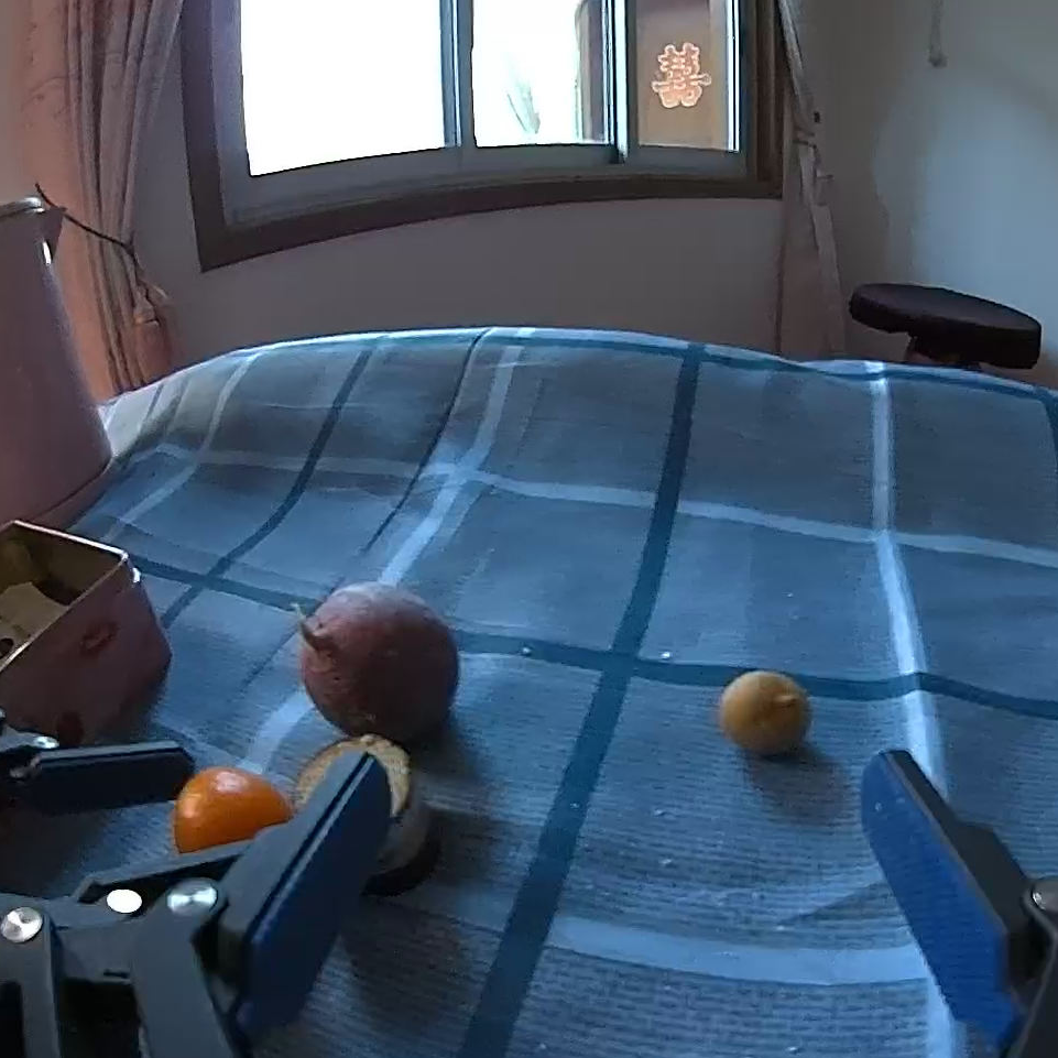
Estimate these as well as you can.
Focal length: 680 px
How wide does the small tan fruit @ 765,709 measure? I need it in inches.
1.1in
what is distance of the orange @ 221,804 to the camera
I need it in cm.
14.4cm
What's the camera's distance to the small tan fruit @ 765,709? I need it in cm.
19.2cm
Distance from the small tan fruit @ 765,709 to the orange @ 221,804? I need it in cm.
15.4cm
